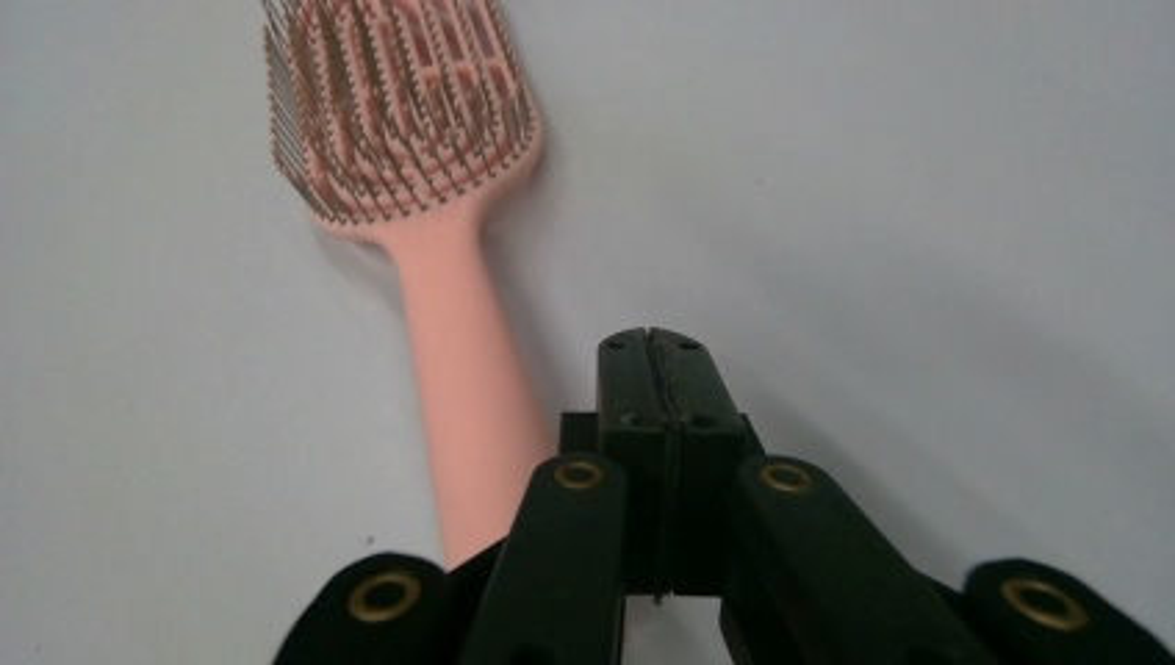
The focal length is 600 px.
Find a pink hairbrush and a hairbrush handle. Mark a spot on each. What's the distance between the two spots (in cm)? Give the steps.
Pink hairbrush: pixel (405, 117), depth ≈ 17.3 cm
Hairbrush handle: pixel (486, 430), depth ≈ 10.5 cm
Gap in the image plane ≈ 8.6 cm
Depth gap = 17.3 − 10.5 = 6.8 cm
Distance = √(gap in the image plane² + depth gap²) = √(8.6² + 6.8²) = 11.0 cm
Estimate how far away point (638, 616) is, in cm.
11.3
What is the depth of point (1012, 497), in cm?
12.5
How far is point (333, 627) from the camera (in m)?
0.052
